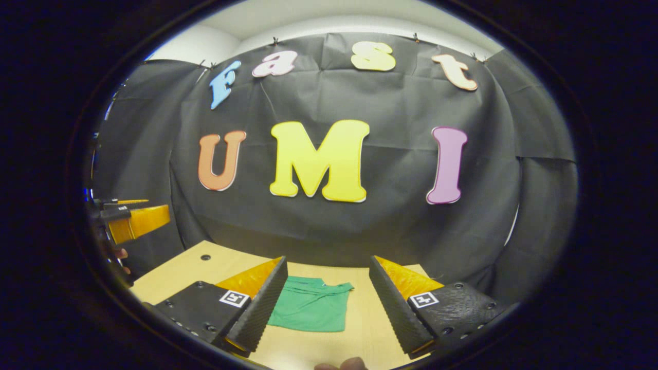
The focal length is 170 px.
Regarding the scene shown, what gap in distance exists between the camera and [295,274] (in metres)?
0.563

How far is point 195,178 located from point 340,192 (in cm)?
71.7

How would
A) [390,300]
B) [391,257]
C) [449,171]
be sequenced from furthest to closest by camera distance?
[391,257], [449,171], [390,300]

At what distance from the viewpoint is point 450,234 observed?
20.92 inches

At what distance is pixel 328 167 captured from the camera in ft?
1.792

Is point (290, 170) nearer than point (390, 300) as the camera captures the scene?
No

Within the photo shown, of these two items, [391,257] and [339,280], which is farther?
[391,257]

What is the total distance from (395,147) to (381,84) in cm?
32.8

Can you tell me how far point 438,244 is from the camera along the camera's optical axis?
1.822 feet

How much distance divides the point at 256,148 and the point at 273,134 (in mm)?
95

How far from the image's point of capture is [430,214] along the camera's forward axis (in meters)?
0.524

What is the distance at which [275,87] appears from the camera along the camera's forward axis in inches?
22.54

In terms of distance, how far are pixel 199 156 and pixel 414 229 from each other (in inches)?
41.01

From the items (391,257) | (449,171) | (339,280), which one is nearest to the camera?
(449,171)

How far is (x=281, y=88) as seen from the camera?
0.568 meters

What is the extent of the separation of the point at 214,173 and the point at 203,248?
43.4 centimetres

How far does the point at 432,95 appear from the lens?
0.486m

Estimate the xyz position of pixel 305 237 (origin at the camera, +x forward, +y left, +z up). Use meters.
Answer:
(0.587, 0.091, -0.204)

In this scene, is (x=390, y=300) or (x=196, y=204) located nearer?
(x=390, y=300)

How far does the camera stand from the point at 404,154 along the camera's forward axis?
1.668 ft

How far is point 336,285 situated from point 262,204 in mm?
447

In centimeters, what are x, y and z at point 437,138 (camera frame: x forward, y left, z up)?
(47.3, -38.7, 20.7)

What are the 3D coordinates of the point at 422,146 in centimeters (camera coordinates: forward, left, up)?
(49.5, -32.4, 17.1)
